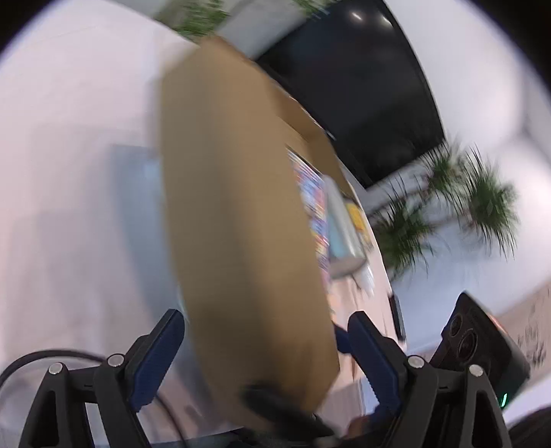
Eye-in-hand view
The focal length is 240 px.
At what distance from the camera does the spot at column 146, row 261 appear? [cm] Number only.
17.3
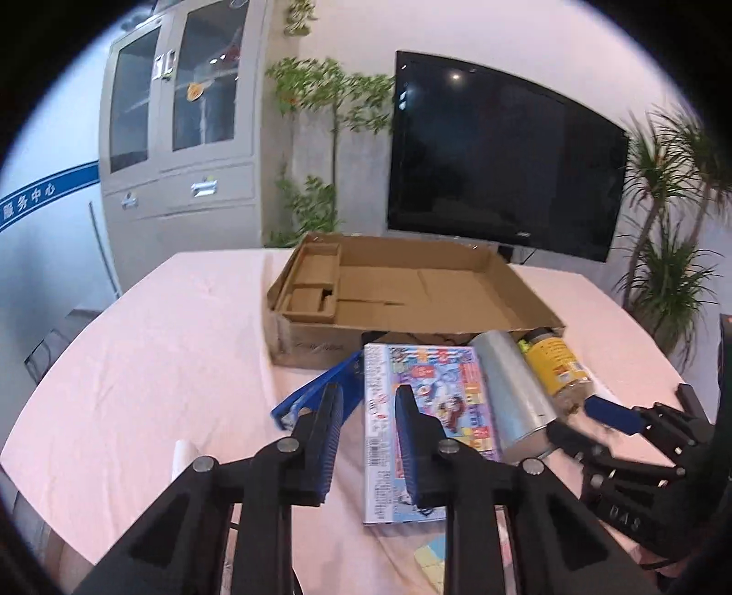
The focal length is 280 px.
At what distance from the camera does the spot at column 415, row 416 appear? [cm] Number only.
9.6
